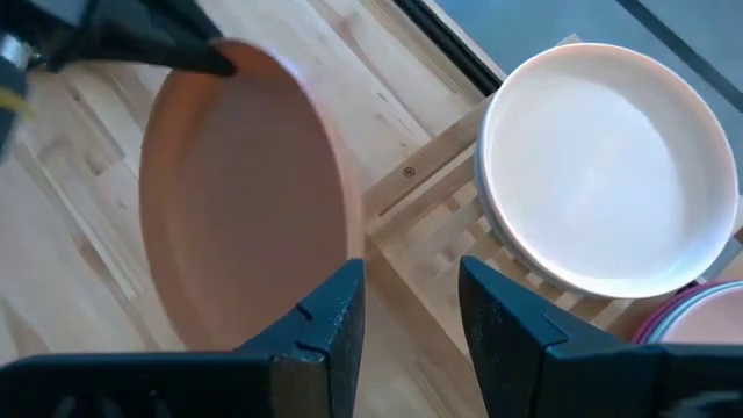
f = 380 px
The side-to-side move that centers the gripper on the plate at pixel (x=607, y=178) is 6.2in to the right.
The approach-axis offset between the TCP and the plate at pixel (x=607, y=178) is 6.7in.
